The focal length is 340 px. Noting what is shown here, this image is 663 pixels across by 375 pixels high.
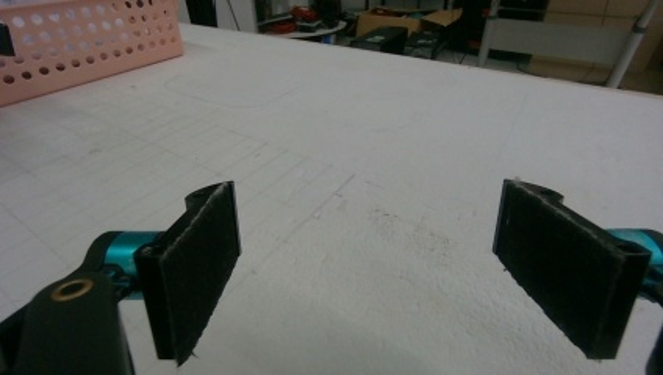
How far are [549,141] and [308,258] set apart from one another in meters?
0.207

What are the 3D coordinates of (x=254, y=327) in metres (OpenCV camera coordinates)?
(-0.031, 0.057, 0.138)

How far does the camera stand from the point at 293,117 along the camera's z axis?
29.6 cm

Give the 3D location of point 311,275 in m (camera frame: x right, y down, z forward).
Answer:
(-0.009, 0.041, 0.158)

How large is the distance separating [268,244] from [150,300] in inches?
4.55

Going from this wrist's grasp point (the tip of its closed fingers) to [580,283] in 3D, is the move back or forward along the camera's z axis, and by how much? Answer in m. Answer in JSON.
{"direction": "back", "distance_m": 0.045}

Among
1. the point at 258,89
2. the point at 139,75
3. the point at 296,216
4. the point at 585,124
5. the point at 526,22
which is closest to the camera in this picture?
the point at 296,216

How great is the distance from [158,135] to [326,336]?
22.1 cm

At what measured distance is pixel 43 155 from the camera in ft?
0.829

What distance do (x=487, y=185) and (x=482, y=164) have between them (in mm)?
24

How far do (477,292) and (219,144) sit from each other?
202 mm

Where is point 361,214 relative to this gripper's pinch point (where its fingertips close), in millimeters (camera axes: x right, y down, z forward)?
(9, 9, 79)

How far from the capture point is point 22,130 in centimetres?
28.7

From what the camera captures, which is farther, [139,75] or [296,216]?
[139,75]

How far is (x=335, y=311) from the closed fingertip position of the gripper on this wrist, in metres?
0.055

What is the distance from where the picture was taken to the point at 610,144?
9.82 inches

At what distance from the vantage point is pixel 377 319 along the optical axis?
0.140 meters

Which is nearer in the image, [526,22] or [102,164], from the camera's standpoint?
[102,164]

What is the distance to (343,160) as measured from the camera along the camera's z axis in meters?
0.238

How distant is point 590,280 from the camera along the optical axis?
6.5 cm

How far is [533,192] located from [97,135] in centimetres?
31.3

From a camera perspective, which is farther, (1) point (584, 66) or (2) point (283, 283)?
(1) point (584, 66)

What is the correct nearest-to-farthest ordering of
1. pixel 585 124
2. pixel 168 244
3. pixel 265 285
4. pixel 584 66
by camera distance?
pixel 168 244 → pixel 265 285 → pixel 585 124 → pixel 584 66

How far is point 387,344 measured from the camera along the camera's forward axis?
13.1 centimetres

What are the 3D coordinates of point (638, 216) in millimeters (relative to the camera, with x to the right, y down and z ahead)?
(170, 16, 187)

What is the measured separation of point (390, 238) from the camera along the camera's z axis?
0.176 m

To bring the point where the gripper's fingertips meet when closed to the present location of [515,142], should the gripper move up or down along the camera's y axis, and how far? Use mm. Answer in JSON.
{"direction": "up", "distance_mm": 40}
